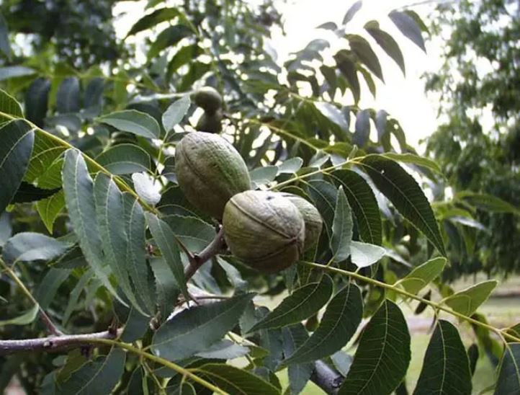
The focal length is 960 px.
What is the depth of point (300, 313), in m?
0.61
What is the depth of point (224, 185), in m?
0.62
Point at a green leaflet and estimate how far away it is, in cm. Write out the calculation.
Location: (84, 212)
Endpoints: (68, 151), (117, 298)
Size in the image = √((117 - 68)² + (298 - 151)²) = 155 px
Real size ≈ 9.5 cm
Depth = focal length × real size / size in the image = 960 × 9.5 / 155 = 58.8 cm
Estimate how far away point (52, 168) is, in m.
0.66
